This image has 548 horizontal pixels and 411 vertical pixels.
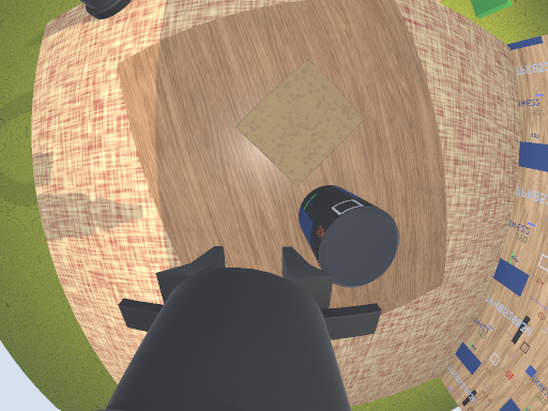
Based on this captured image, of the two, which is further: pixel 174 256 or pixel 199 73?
pixel 174 256

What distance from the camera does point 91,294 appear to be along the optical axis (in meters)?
0.294

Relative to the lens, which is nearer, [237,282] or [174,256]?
[237,282]

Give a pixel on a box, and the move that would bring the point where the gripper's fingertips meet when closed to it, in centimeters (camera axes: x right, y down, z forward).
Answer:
(301, 122), offset (3.3, -9.4, 3.2)

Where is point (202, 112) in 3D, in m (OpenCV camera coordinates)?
(-0.082, -0.106, 0.240)

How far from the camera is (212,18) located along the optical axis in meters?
0.210

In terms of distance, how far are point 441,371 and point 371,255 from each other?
0.695 meters

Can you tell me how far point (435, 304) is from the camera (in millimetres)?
342

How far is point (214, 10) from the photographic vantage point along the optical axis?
20.6cm

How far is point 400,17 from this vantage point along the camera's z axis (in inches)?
8.43

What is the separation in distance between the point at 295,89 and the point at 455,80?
0.300m

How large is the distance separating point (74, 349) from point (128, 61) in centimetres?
227.6

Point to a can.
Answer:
(348, 236)

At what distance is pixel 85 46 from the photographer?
196 millimetres

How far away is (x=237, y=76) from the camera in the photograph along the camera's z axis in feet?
0.760

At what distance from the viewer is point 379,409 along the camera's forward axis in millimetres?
1547

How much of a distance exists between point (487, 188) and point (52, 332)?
2702 mm

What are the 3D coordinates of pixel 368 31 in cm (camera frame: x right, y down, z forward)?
(12.4, -22.8, 22.1)

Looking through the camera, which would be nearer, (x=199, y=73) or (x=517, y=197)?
(x=199, y=73)
